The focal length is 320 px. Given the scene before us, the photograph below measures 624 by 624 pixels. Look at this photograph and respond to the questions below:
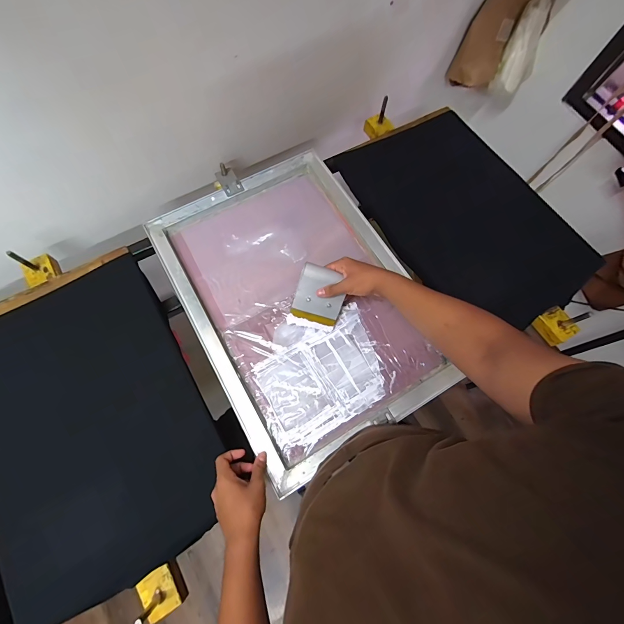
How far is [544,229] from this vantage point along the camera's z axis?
0.828m

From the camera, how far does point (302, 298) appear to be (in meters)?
0.639

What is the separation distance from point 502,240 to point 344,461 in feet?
2.605

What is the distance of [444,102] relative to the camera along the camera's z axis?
1129 millimetres

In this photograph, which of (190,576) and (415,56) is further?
(190,576)

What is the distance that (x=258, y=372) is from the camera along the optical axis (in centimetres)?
65.5

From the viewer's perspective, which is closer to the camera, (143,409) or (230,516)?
(230,516)

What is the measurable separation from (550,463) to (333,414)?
1.446 feet

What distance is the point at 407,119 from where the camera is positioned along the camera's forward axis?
115.1 cm

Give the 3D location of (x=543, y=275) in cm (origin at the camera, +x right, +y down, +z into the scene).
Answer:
(63.0, -9.9, 86.0)

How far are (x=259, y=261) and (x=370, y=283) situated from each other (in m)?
0.285

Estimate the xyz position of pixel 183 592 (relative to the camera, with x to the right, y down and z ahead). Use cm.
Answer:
(-22.7, 49.8, 56.1)

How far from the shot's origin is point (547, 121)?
1111 mm

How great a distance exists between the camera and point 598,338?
3.415 feet

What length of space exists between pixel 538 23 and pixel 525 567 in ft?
4.464

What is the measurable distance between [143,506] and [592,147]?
1.520 metres

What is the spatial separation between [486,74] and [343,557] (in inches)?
53.97

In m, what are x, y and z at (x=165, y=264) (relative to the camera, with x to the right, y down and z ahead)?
(-0.326, -0.106, 0.706)

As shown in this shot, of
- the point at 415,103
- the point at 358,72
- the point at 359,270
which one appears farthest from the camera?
the point at 415,103

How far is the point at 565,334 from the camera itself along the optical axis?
2.385 feet

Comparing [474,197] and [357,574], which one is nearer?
[357,574]

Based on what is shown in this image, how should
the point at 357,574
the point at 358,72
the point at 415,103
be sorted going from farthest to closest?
the point at 415,103 → the point at 358,72 → the point at 357,574

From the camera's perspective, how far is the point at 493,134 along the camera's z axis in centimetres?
116.4
